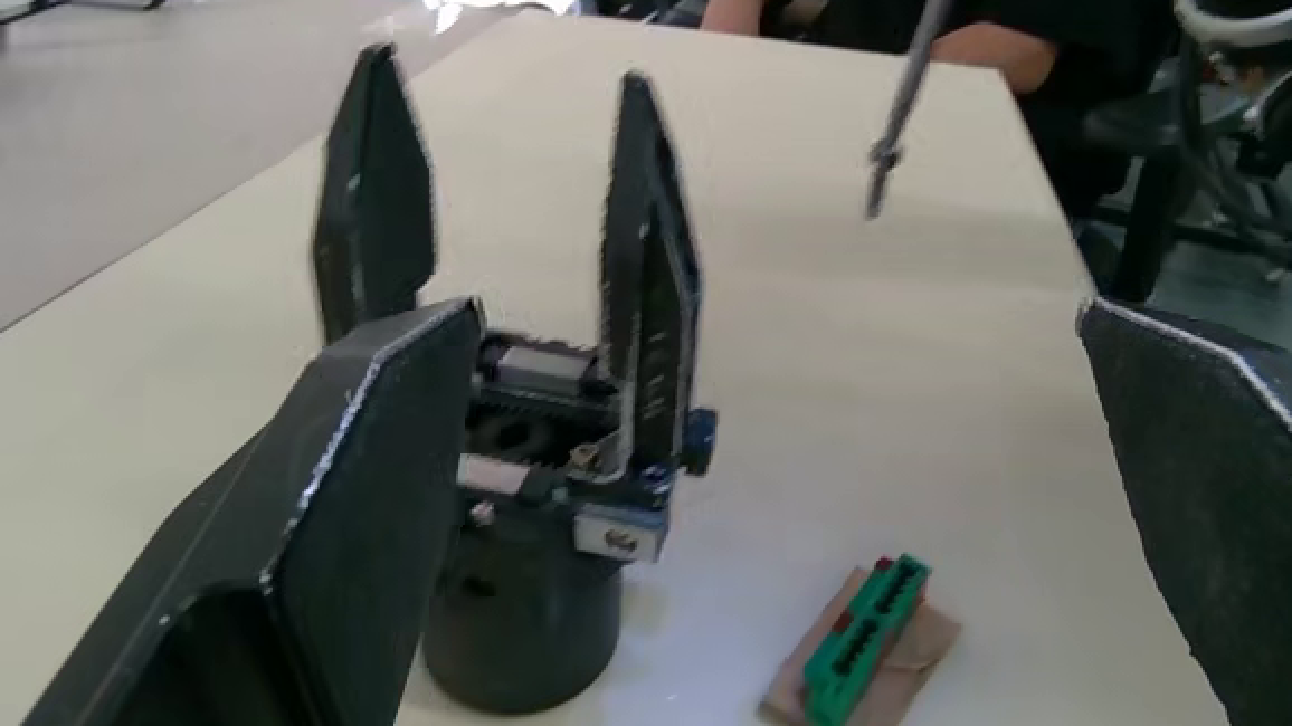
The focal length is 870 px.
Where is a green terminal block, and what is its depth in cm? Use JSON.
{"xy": [841, 666], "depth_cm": 19.7}
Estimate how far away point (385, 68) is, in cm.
14.9
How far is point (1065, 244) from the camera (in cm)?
42.1
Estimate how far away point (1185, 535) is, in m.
0.078
